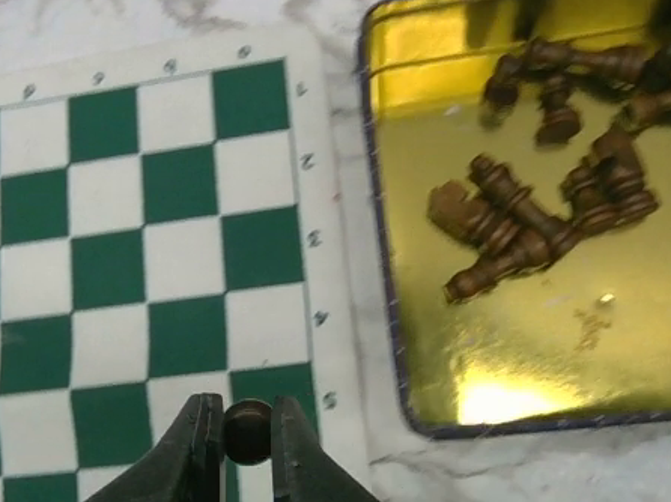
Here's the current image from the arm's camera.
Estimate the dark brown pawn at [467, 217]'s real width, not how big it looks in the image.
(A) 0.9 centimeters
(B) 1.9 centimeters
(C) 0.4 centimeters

(B) 1.9 centimeters

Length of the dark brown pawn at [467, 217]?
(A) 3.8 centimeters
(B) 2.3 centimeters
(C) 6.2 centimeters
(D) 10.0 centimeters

(A) 3.8 centimeters

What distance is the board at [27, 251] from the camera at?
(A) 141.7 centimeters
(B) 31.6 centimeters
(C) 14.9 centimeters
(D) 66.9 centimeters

(B) 31.6 centimeters

